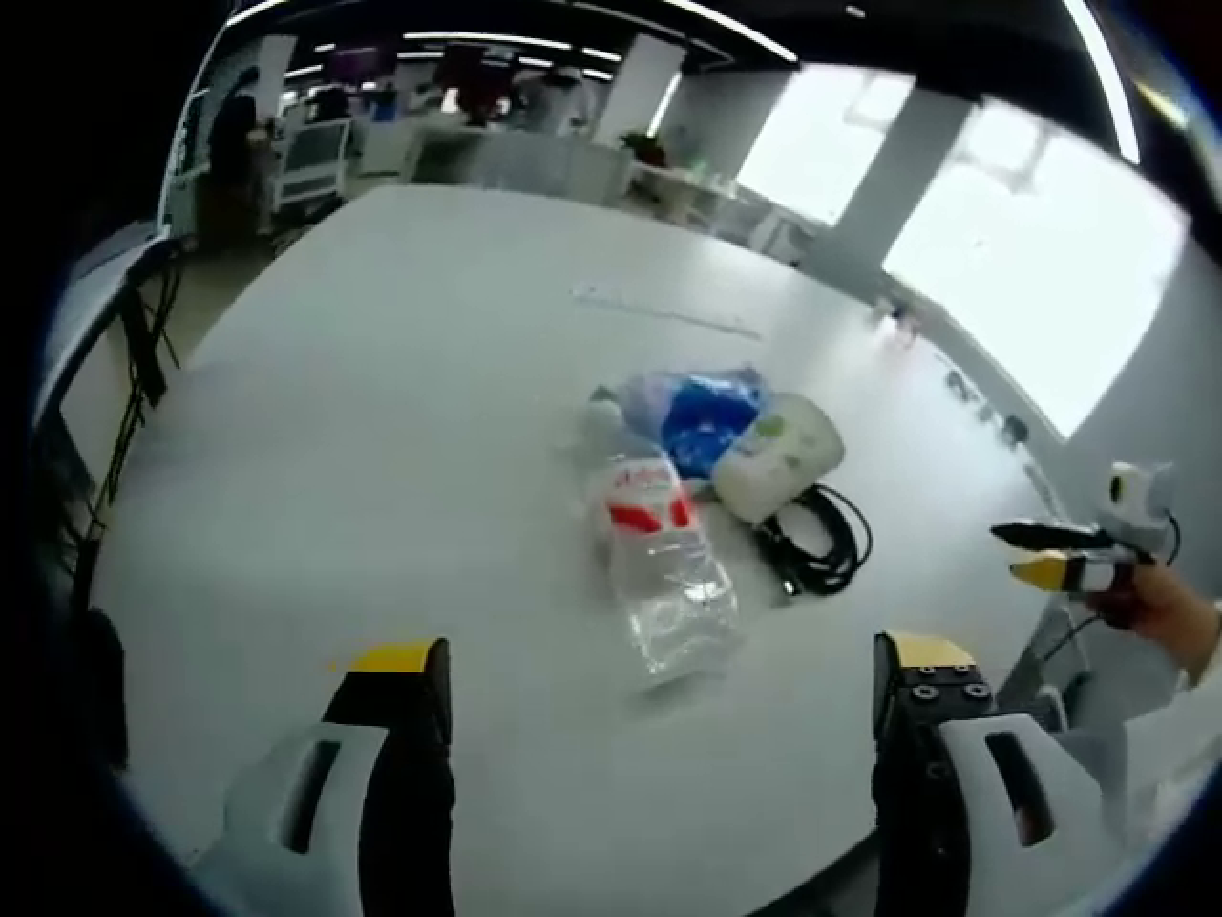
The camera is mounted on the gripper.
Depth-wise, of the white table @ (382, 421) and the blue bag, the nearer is the white table.
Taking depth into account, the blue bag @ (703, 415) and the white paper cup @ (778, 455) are 7.8 centimeters apart.
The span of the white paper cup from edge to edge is 5.8 centimeters.
